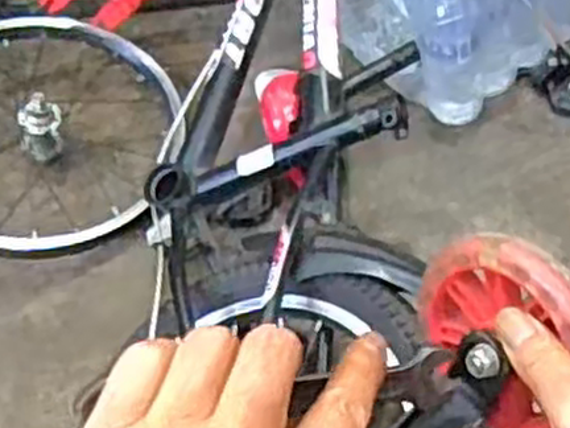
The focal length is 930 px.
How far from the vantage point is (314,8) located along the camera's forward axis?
0.966 metres

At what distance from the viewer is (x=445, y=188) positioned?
106.1 cm

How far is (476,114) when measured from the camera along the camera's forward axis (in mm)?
1106

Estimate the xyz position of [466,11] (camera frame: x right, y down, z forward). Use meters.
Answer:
(0.195, -0.218, 0.977)

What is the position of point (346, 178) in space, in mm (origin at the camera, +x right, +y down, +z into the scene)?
(74, -42, 1101)

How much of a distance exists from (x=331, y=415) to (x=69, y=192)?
0.833 metres

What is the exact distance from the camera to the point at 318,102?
3.077 feet

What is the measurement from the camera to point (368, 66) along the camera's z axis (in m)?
1.103

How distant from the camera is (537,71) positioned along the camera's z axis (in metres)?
1.110

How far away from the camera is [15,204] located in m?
1.119

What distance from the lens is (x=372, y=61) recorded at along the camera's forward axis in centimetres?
113.8

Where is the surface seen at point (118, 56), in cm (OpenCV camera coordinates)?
(-20.1, -19.6, 118.4)

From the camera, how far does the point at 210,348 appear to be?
34.2 cm
